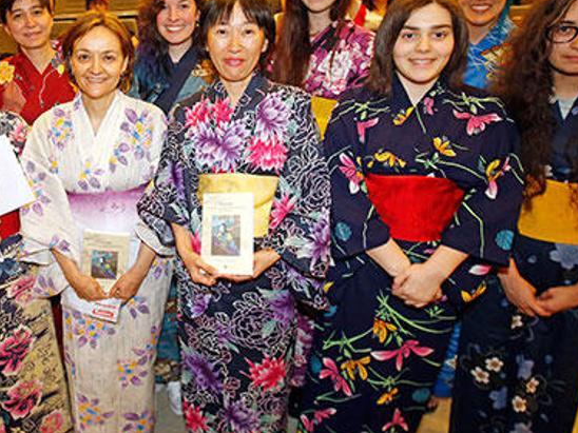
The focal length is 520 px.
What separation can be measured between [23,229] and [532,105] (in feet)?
5.99

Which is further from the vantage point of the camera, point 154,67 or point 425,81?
point 154,67

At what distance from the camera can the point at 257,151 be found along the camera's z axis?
1682mm

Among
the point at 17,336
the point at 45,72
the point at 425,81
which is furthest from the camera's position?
the point at 45,72

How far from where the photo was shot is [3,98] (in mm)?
2332

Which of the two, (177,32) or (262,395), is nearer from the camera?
(262,395)

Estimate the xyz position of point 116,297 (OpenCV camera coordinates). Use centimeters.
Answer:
(-64, 30, 190)

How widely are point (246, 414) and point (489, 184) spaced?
1124mm

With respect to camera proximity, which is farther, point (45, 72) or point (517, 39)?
point (45, 72)

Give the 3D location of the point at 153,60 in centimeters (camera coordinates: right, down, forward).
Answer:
(-63, -72, 234)

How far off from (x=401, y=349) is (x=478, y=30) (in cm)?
144

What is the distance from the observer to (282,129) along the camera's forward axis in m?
1.68

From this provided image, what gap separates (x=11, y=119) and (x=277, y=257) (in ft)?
3.90

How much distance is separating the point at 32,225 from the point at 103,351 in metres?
0.55

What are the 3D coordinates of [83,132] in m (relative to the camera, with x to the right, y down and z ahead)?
(-0.75, -0.31, 1.85)

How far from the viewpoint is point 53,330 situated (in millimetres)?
2086

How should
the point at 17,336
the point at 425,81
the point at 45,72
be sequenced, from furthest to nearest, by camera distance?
the point at 45,72 > the point at 17,336 > the point at 425,81

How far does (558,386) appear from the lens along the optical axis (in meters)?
1.90

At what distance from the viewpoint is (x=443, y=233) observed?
5.59ft

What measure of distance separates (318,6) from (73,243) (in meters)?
1.30

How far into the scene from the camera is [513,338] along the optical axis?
197 centimetres

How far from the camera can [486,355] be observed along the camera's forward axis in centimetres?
201

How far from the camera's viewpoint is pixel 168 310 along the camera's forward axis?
8.04 feet
